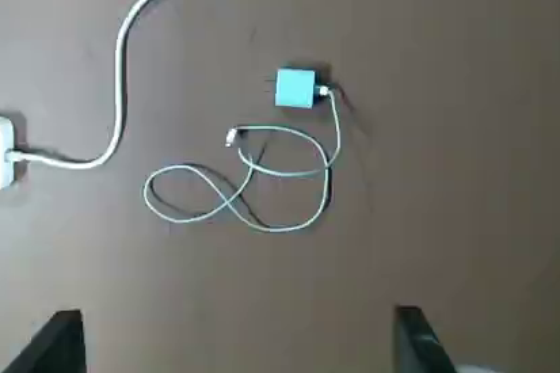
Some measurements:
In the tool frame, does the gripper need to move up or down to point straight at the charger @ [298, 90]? Up.
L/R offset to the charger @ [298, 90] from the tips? Right by 3.8 centimeters.
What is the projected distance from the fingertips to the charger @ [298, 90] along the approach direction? About 44.4 centimeters.
